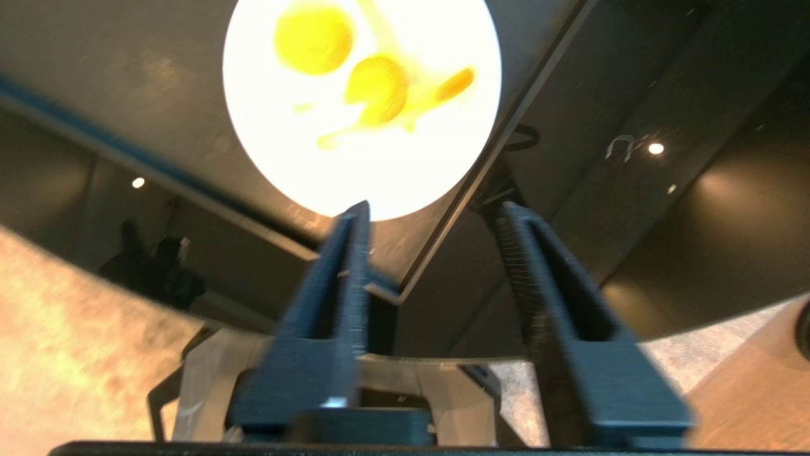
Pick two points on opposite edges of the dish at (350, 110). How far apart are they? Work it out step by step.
Real size: about 12.7 cm
Endpoints: (228, 110), (497, 110)
Size in the image = 497 - 228 = 269 px
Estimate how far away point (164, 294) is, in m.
0.289
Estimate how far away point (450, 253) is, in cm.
25.5
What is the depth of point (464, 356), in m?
0.286
